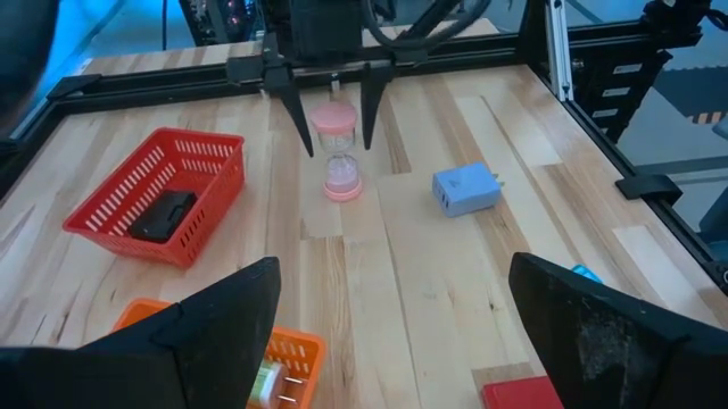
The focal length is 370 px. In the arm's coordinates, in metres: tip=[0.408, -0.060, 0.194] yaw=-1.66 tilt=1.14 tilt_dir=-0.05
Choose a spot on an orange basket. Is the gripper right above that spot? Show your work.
Orange basket: pixel (284, 352)
Going straight down, the gripper lands: below the picture
Error right in the picture ~ -0.082 m
Error up in the picture ~ 0.049 m
Picture right, in the arm's axes = (cos(yaw), sin(yaw)) = (cos(-1.66), sin(-1.66)) = (-0.089, -0.996)
Picture up, in the arm's axes = (-sin(yaw), cos(yaw)) = (0.996, -0.089)
Move = error right * picture right + error up * picture up = -0.082 * (-0.089, -0.996) + 0.049 * (0.996, -0.089) = (0.056, 0.077) m
New position = tip + move = (0.408, -0.060) + (0.056, 0.077) = (0.464, 0.017) m
Length of the move = sqrt(0.056**2 + 0.077**2) = 0.095 m
Lined up (within 0.02 m)? 0.095 >= 0.02, so no
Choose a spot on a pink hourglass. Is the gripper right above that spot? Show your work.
Pink hourglass: pixel (338, 153)
Going straight down, the gripper lands: below the picture
Error right in the picture ~ -0.050 m
Error up in the picture ~ 0.240 m
Picture right, in the arm's axes = (cos(yaw), sin(yaw)) = (cos(-1.66), sin(-1.66)) = (-0.089, -0.996)
Picture up, in the arm's axes = (-sin(yaw), cos(yaw)) = (0.996, -0.089)
Move = error right * picture right + error up * picture up = -0.050 * (-0.089, -0.996) + 0.240 * (0.996, -0.089) = (0.243, 0.028) m
New position = tip + move = (0.408, -0.060) + (0.243, 0.028) = (0.651, -0.032) m
Length of the move = sqrt(0.243**2 + 0.028**2) = 0.245 m
Lined up (within 0.02 m)? 0.245 >= 0.02, so no
